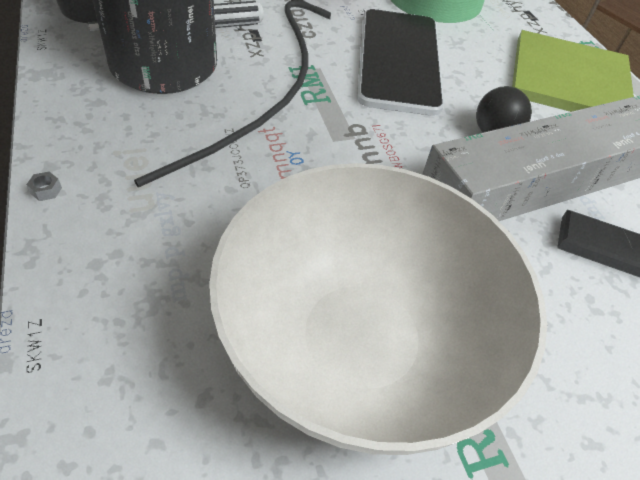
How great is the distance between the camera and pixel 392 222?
0.312m

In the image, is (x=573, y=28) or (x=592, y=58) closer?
(x=592, y=58)

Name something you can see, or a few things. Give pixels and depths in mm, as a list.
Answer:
- ball [503,109]: 383 mm

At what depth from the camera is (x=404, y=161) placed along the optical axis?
0.387m

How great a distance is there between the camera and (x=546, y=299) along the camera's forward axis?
1.056ft

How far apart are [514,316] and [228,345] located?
0.142 metres

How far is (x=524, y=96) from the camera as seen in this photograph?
0.387 m

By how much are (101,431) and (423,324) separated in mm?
172

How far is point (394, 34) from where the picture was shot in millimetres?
480

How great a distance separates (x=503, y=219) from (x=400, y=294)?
102 mm

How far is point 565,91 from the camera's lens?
0.447 meters

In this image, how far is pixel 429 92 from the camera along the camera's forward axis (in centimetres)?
43.0

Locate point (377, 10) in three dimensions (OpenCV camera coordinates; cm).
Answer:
(5.4, -21.7, 50.4)

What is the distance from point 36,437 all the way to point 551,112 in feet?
1.399

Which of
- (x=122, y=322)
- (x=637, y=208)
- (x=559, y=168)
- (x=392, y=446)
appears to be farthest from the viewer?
(x=637, y=208)

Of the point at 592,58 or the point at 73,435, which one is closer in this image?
the point at 73,435

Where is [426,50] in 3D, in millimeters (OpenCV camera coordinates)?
(94, -167, 469)

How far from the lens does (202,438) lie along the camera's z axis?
25.1 centimetres
